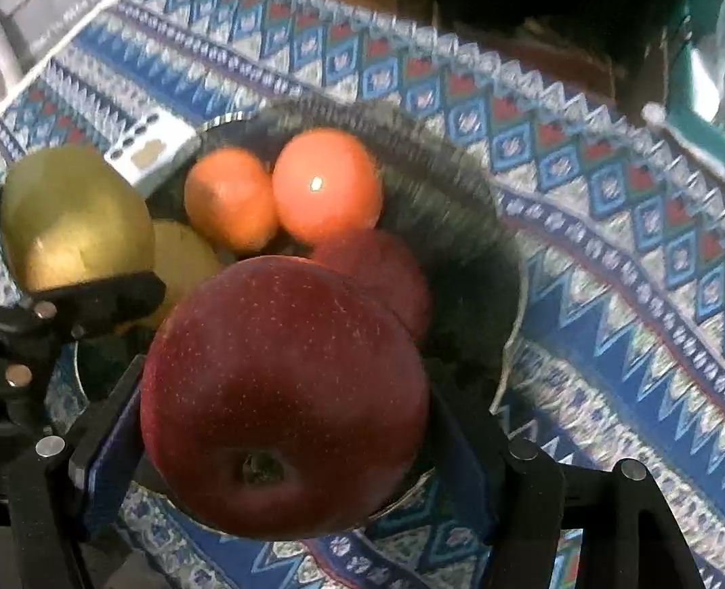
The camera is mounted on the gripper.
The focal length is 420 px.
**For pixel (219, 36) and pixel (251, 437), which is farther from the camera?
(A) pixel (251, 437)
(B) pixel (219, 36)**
(B) pixel (219, 36)

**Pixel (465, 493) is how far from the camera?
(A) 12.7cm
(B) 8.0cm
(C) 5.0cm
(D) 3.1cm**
(B) 8.0cm

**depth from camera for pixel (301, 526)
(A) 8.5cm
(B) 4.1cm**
(A) 8.5cm

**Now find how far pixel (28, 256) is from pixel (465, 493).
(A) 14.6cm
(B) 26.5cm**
(A) 14.6cm

